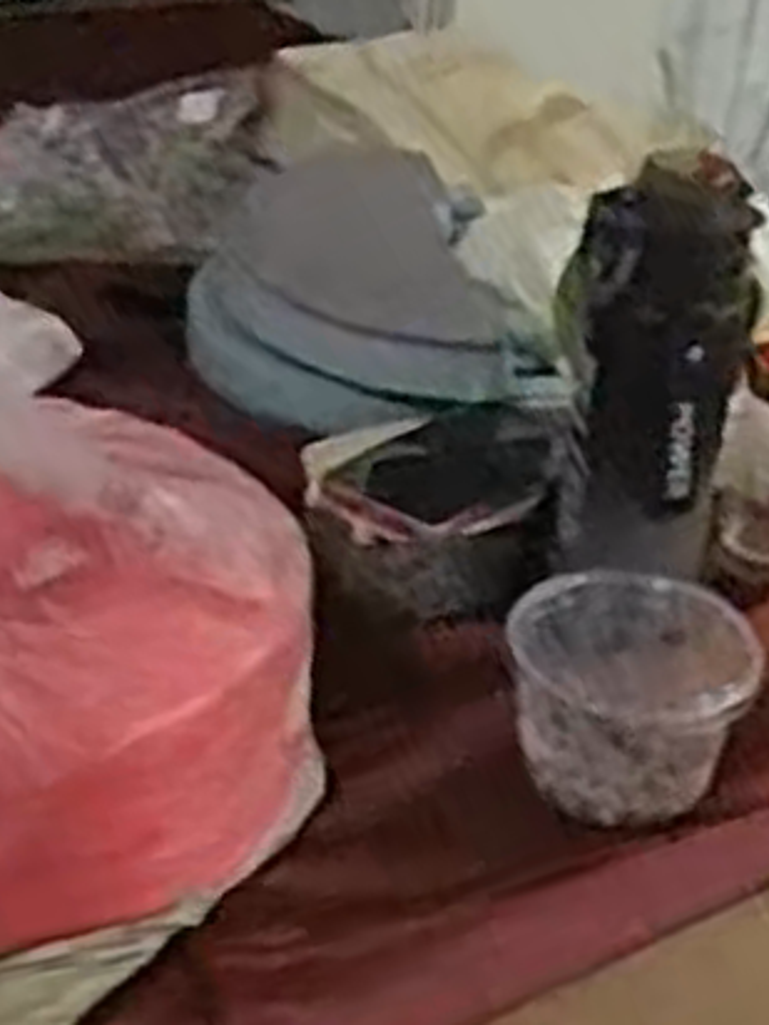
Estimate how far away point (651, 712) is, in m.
0.81
